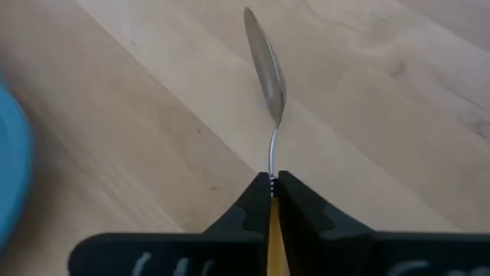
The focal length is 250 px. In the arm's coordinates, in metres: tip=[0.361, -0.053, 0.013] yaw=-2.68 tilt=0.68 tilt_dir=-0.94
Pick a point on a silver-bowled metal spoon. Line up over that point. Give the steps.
Silver-bowled metal spoon: pixel (269, 73)
Going straight down, the gripper lands at: (271, 185)
Error right in the image: about 0.000 m
Error up in the image: about 0.061 m
Image right, in the arm's axes = (cos(yaw), sin(yaw)) = (cos(-2.68), sin(-2.68)) = (-0.895, -0.445)
Image up, in the arm's axes = (-sin(yaw), cos(yaw)) = (0.445, -0.895)
Move = error right * image right + error up * image up = 0.000 * (-0.895, -0.445) + 0.061 * (0.445, -0.895) = (0.027, -0.055) m
Goal = tip + move = (0.361, -0.053) + (0.027, -0.055) = (0.388, -0.108) m
Length of the move = sqrt(0.027^2 + (-0.055)^2) = 0.061 m
Lined up before the move (within 0.02 m)? 0.061 >= 0.02, so no
